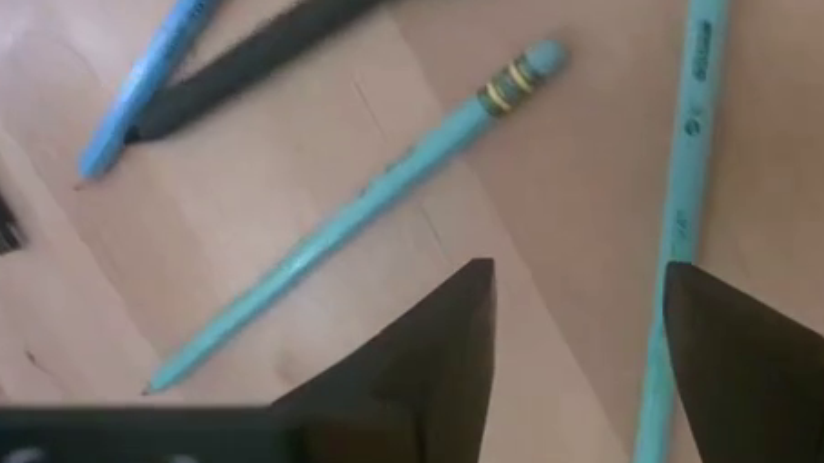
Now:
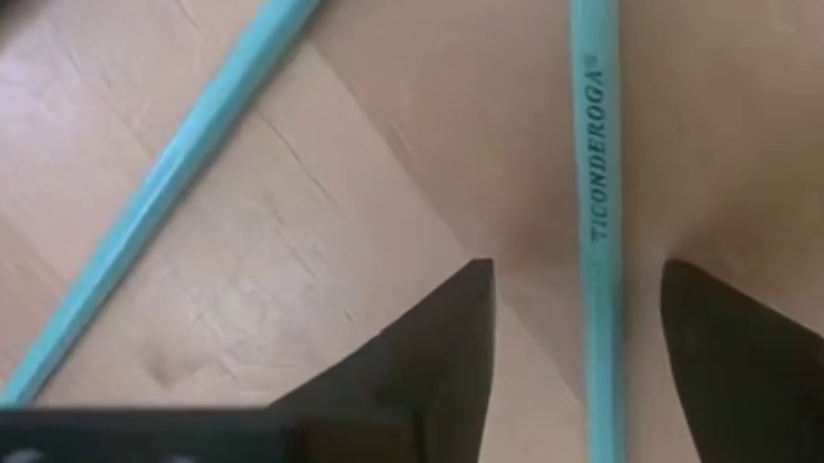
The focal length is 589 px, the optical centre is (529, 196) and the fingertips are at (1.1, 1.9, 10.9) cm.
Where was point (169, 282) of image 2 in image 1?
[312, 307]
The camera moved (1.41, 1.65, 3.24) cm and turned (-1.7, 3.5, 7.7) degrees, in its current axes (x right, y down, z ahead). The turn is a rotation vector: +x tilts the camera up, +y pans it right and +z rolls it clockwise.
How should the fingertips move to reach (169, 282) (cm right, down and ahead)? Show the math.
Match in image 1: (312, 307)
Lens distortion: small
Corrected for the turn = (312, 307) rotated by (1.7, -3.5, -7.7) degrees = (288, 322)
Disparity in x = 288 - 169 = 119 px
Pixels from centre = 288 - 529 = -241 px
Depth = (focal length × move right - pixels from centre × move ahead) / disparity = (589 × 1.41 - (-241) × 3.24) / 119 = (830.49 - (-780.84)) / 119 = 1611.33 / 119 = 13.5 cm
Right of the camera = (x - centre x) × depth / focal length = (169 - 529) × 13.5 / 589 = -8.3 cm
Down from the camera = (y - centre y) × depth / focal length = (282 - 196) × 13.5 / 589 = 2.0 cm
From the fingertips = (right, down, depth) - fingertips = (-8.3, 2.0, 13.5) - (1.1, 1.9, 10.9) = (-9.4, 0.1, 2.6) cm
Would the fingertips close on that exact spot? no
